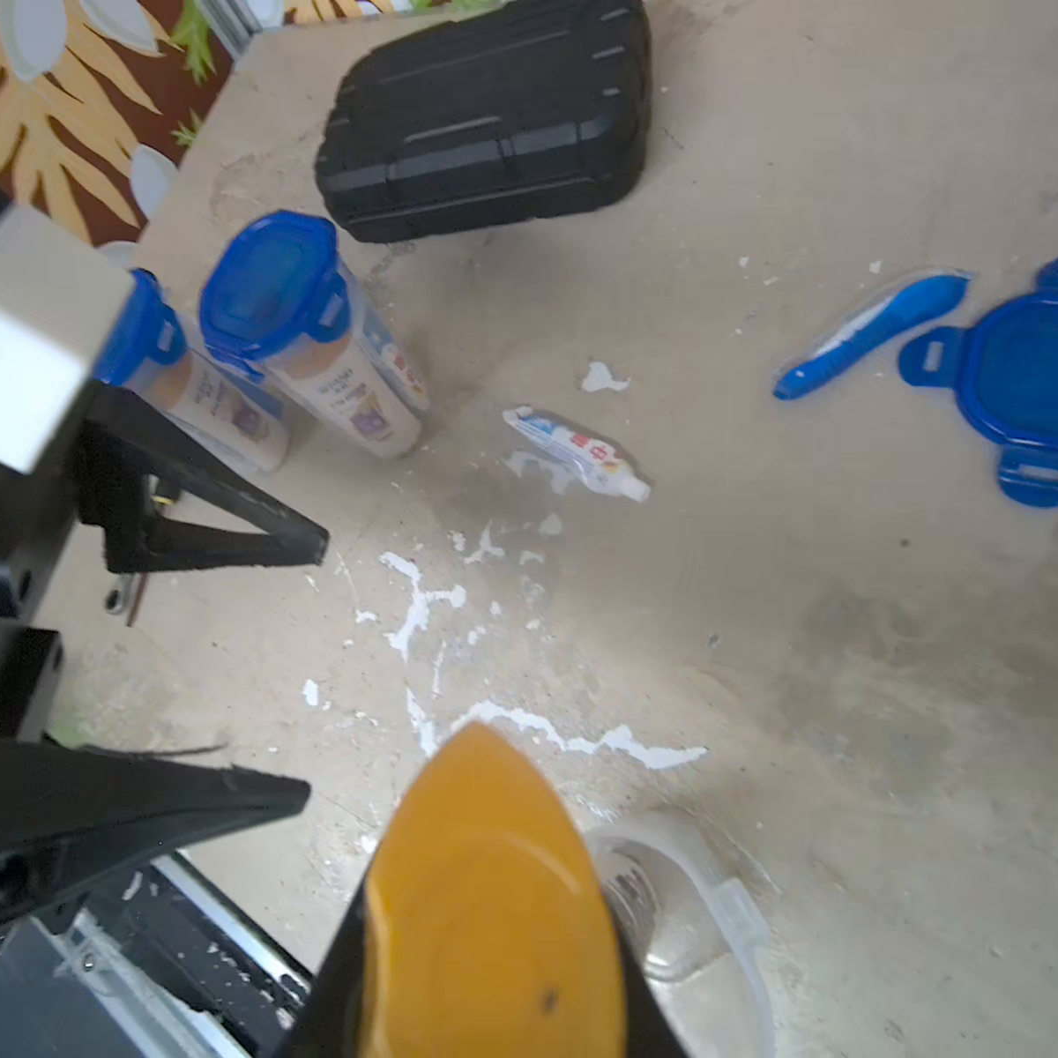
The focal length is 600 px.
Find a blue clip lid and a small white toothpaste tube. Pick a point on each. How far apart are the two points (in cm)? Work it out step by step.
Blue clip lid: pixel (271, 288), depth: about 31.3 cm
Small white toothpaste tube: pixel (583, 453), depth: about 36.4 cm
Offset in the image plane: about 18.9 cm
Depth offset = 36.4 - 31.3 = 5.1 cm
Total distance = sqrt(offset in the image plane^2 + depth offset^2) = sqrt(18.9^2 + 5.1^2) = 19.6 cm
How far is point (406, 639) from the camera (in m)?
0.386
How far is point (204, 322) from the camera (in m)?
0.325
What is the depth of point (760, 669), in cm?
30.5
